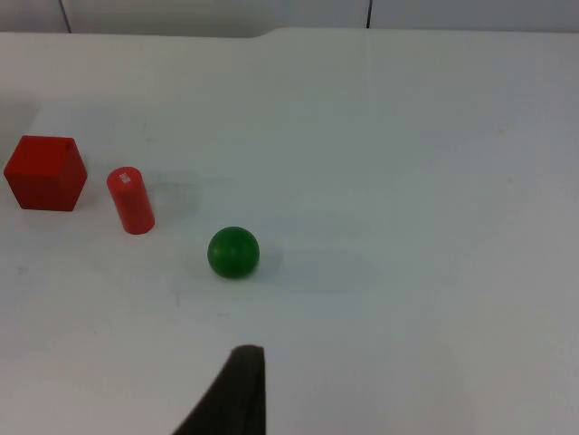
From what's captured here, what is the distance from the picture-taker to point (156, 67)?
67.1 cm

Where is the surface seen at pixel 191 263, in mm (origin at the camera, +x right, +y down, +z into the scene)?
(-85, 26, 483)

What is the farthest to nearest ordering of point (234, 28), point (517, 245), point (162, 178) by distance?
point (234, 28) > point (162, 178) > point (517, 245)

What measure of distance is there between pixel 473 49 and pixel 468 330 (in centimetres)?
41.4

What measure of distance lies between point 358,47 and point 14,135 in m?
0.42

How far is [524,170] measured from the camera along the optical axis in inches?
22.04

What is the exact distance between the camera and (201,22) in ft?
2.42

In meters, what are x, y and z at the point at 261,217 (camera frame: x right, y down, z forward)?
(-0.025, -0.015, 0.518)

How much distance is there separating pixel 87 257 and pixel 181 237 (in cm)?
8.2

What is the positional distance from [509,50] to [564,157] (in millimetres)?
199

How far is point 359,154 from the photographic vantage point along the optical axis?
0.57 metres

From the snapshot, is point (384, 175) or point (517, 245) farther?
point (384, 175)

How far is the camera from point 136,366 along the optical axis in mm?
419

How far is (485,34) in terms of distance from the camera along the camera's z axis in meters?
0.72

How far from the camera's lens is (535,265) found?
483 millimetres

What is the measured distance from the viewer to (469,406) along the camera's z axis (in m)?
0.40

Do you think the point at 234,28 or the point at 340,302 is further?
the point at 234,28

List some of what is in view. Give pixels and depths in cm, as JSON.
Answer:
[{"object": "green ball", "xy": [233, 252], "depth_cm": 45.0}, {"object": "red cylinder", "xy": [130, 199], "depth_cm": 46.9}]
